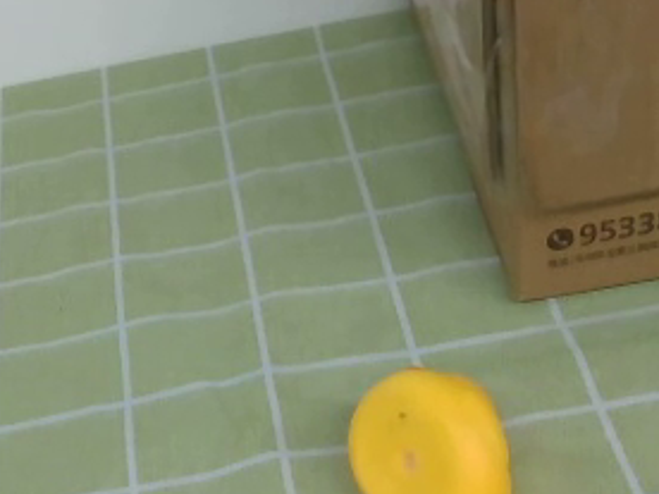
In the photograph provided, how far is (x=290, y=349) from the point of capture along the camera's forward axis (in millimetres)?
511

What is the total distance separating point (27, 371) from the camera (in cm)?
52.0

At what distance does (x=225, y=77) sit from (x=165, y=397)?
22.0 centimetres

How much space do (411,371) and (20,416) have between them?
153 millimetres

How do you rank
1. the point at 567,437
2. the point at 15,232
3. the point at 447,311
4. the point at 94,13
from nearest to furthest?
the point at 567,437 < the point at 447,311 < the point at 15,232 < the point at 94,13

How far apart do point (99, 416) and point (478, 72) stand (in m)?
0.173

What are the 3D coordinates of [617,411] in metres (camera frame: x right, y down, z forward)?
(0.088, 0.052, 0.459)

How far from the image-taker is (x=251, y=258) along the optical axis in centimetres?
55.9

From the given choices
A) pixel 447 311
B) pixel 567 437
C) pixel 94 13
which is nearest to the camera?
pixel 567 437

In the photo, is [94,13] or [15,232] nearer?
[15,232]

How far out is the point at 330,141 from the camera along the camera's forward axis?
24.35 inches

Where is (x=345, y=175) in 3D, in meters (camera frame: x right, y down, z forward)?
(0.006, -0.029, 0.597)

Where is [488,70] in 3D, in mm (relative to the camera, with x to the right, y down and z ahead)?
(49, -55, 474)

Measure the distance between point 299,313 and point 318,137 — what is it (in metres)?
0.120

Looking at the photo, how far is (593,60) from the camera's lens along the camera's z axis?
44.7 cm

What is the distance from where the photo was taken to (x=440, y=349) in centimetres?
49.8

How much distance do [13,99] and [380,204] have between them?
209 mm

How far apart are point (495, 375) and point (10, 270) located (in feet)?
0.677

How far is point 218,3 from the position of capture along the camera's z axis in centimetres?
68.8

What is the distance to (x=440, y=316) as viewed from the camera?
1.682ft

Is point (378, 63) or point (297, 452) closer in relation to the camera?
point (297, 452)

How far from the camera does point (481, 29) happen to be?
46.9cm

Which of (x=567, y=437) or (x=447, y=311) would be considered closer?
(x=567, y=437)
